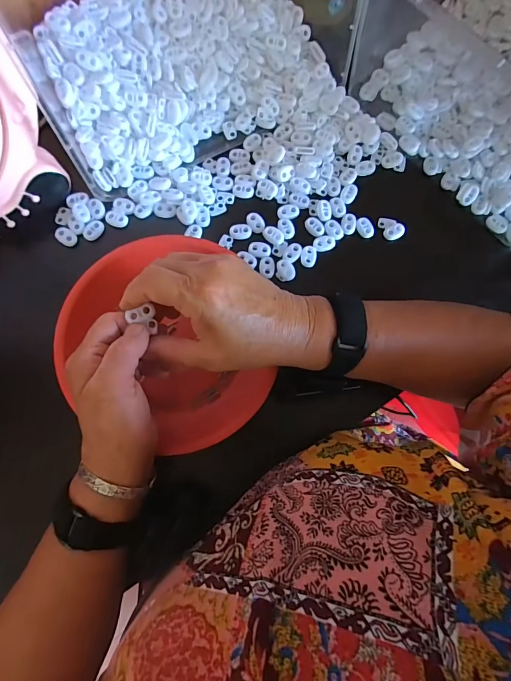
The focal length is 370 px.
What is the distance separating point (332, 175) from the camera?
398 mm

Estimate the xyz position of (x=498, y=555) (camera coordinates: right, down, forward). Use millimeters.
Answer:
(112, 99, 171)

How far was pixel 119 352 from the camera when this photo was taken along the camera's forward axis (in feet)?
0.835

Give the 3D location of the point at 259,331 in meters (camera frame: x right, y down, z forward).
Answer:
(0.003, -0.006, 0.256)

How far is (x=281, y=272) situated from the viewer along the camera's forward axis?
372 mm

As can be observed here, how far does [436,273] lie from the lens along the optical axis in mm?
383

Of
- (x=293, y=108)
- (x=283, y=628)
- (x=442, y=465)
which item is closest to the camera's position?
(x=283, y=628)

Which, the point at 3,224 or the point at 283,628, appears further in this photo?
the point at 3,224

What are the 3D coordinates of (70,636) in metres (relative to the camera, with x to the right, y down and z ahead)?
(-0.133, 0.213, 0.268)

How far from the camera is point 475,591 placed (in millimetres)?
169

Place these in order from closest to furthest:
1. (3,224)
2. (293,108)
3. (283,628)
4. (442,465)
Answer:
(283,628) → (442,465) → (3,224) → (293,108)

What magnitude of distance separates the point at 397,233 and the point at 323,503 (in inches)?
11.20

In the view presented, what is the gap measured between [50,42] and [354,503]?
46.9 cm

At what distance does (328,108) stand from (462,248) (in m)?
0.203

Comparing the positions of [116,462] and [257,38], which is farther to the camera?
[257,38]

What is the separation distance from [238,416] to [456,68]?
1.470 ft

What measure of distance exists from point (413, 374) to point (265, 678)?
8.39 inches

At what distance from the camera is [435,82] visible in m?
0.414

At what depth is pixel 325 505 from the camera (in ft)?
0.754

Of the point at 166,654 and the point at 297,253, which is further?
the point at 297,253

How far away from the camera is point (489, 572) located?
0.173 m

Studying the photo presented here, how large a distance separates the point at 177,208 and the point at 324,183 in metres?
0.158

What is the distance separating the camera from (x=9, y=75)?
0.280 m
